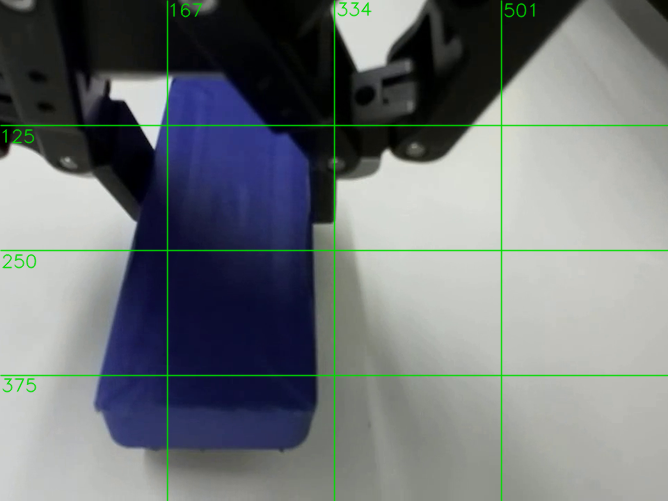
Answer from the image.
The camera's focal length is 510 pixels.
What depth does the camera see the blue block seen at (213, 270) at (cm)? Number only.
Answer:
14.1
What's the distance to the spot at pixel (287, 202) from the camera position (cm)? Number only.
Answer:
15.7
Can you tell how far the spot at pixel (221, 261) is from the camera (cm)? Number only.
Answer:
14.3
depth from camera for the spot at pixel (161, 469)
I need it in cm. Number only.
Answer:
13.7
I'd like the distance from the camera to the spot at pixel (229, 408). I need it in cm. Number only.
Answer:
12.2
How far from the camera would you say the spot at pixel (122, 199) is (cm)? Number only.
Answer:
14.5
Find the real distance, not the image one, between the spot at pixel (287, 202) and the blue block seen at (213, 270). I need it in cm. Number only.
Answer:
3.2
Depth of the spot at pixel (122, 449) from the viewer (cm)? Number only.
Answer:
13.6
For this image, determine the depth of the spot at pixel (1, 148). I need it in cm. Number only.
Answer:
11.6
